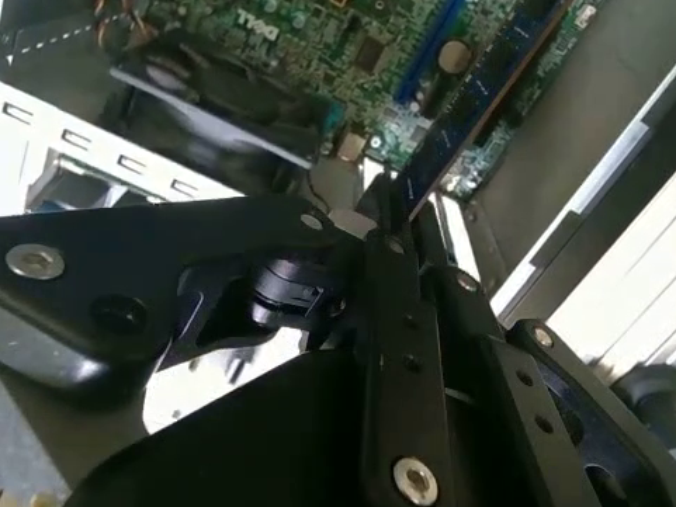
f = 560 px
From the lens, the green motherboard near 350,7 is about 13.2 in away.
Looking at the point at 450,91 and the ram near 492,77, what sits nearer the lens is the ram near 492,77.
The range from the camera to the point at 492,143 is 14.7 in.
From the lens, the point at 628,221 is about 9.0 in away.
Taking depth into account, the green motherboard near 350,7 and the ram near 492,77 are 9.1 in apart.
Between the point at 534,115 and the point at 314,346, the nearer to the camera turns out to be the point at 314,346.
